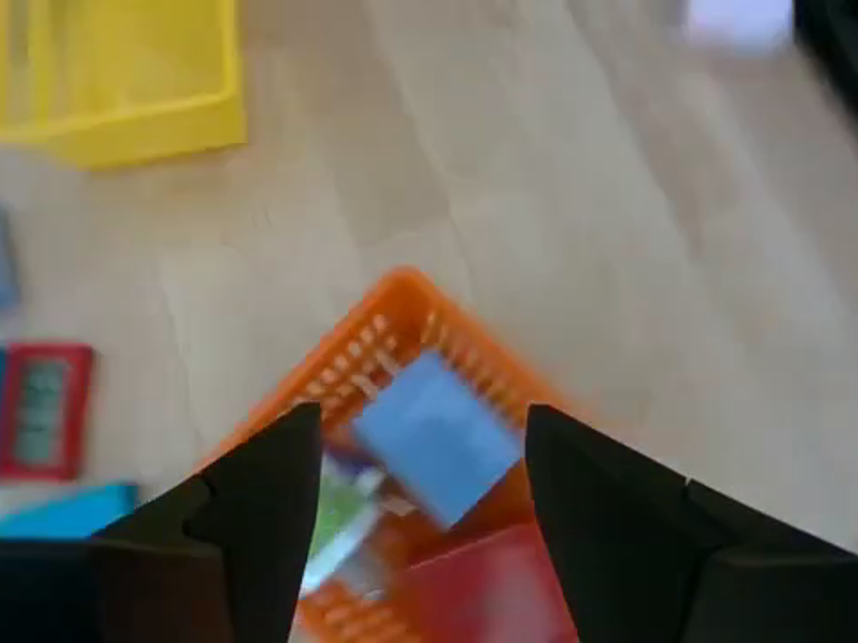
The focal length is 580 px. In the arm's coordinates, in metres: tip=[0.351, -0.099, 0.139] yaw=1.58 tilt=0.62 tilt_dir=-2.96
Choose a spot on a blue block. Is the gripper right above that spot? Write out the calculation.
Blue block: at (433, 438)
Spot straight below the gripper: (434, 456)
Error right in the image ≈ 0.000 m
Error up in the image ≈ 0.007 m
Image right, in the arm's axes = (cos(yaw), sin(yaw)) = (cos(1.58), sin(1.58)) = (-0.009, 1.000)
Image up, in the arm's axes = (-sin(yaw), cos(yaw)) = (-1.000, -0.009)
Move = error right × image right + error up × image up = 0.000 × (-0.009, 1.000) + 0.007 × (-1.000, -0.009) = (-0.007, 0.000) m
Goal = tip + move = (0.351, -0.099) + (-0.007, 0.000) = (0.344, -0.099) m
Length of the move = √((-0.007)² + 0.000²) = 0.007 m
Lined up (within 0.02 m)? 0.007 < 0.02, so yes
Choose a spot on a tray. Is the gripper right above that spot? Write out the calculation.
Tray: at (401, 311)
Spot straight below the gripper: (434, 456)
Error right in the image ≈ -0.012 m
Error up in the image ≈ 0.054 m
Image right, in the arm's axes = (cos(yaw), sin(yaw)) = (cos(1.58), sin(1.58)) = (-0.009, 1.000)
Image up, in the arm's axes = (-sin(yaw), cos(yaw)) = (-1.000, -0.009)
Move = error right × image right + error up × image up = -0.012 × (-0.009, 1.000) + 0.054 × (-1.000, -0.009) = (-0.054, -0.012) m
Goal = tip + move = (0.351, -0.099) + (-0.054, -0.012) = (0.297, -0.111) m
Length of the move = √((-0.054)² + (-0.012)²) = 0.055 m
Lined up (within 0.02 m)? 0.055 ≥ 0.02, so no
